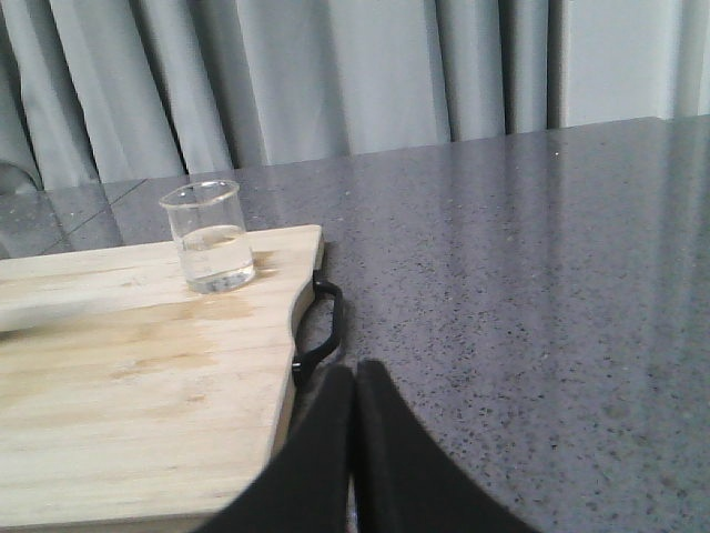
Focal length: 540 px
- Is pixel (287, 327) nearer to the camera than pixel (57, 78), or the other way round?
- pixel (287, 327)
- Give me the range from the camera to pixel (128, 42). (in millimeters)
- 689 mm
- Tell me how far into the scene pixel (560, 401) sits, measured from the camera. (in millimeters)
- 240 mm
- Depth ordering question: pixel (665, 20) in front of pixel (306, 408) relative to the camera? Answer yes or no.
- no
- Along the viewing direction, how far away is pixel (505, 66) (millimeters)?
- 710 mm
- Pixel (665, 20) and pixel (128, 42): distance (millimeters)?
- 656 mm
